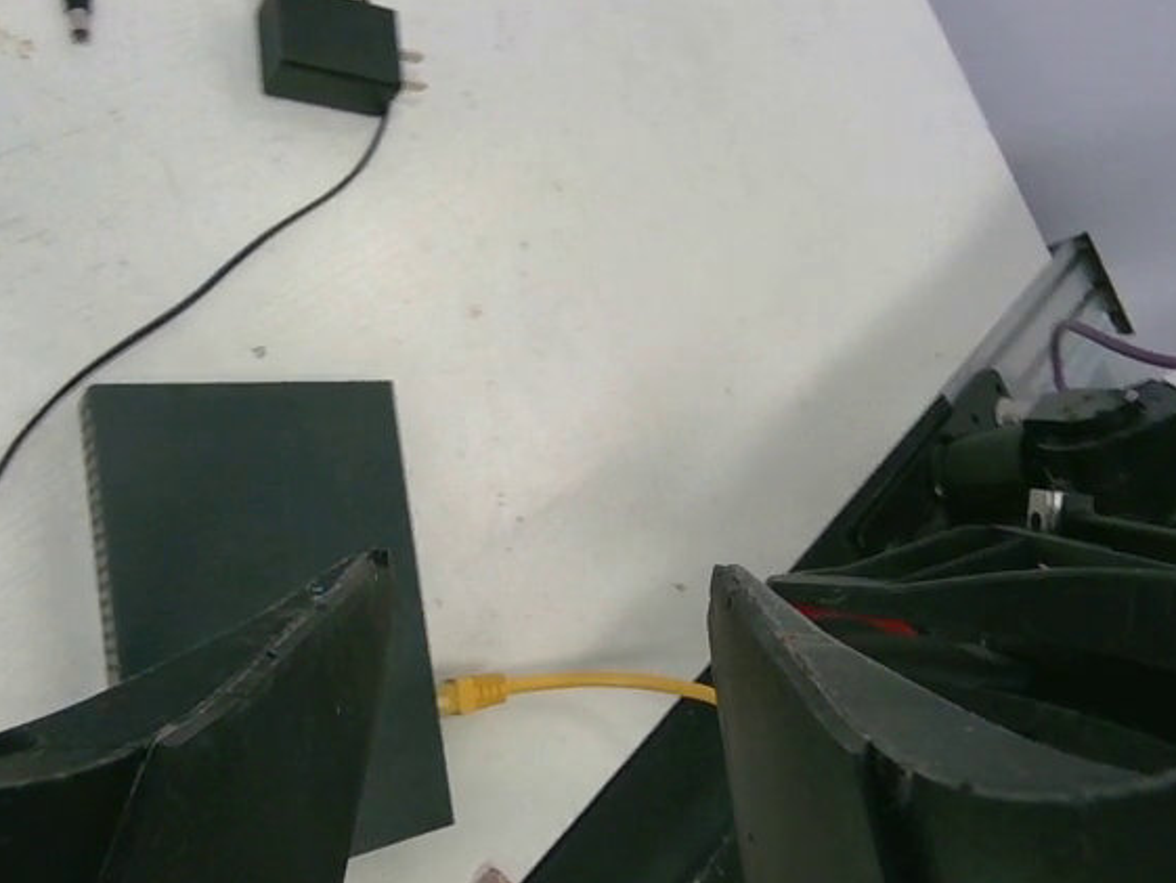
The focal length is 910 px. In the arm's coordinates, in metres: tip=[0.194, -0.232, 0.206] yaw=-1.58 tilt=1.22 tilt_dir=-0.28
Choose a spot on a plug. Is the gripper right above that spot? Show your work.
Plug: pixel (332, 59)
Going straight down, the gripper lands at: (224, 636)
Offset right in the picture ≈ 0.008 m
Offset up in the picture ≈ 0.209 m
Picture right, in the arm's axes = (cos(yaw), sin(yaw)) = (cos(-1.58), sin(-1.58)) = (-0.009, -1.000)
Picture up, in the arm's axes = (-sin(yaw), cos(yaw)) = (1.000, -0.009)
Move = offset right · picture right + offset up · picture up = 0.008 · (-0.009, -1.000) + 0.209 · (1.000, -0.009) = (0.209, -0.010) m
Goal = tip + move = (0.194, -0.232) + (0.209, -0.010) = (0.403, -0.242) m
Length of the move = √(0.209² + (-0.010)²) = 0.209 m
Lined up (within 0.02 m)? 0.209 ≥ 0.02, so no
